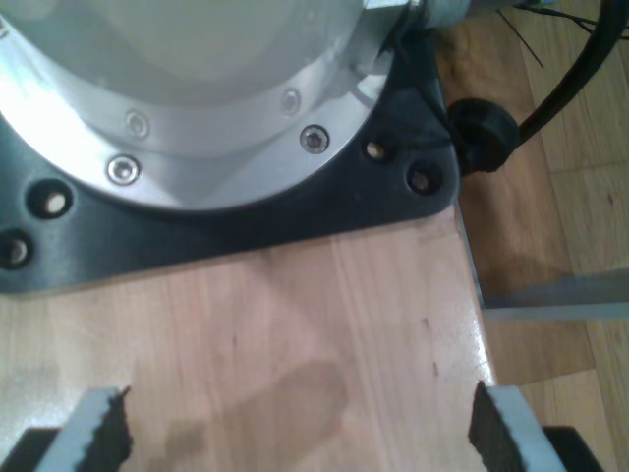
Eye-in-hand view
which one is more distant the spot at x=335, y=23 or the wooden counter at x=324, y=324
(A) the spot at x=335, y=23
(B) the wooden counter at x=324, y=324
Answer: (B)
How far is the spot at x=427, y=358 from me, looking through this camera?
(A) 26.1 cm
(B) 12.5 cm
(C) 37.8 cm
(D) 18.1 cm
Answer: (D)
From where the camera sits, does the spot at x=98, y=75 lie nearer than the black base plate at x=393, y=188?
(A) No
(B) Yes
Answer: (B)
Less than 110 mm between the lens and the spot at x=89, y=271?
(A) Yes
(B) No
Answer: (B)
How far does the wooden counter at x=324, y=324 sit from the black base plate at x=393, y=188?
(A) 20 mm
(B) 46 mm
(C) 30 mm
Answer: (B)
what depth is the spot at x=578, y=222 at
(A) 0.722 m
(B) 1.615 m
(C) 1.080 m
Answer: (C)
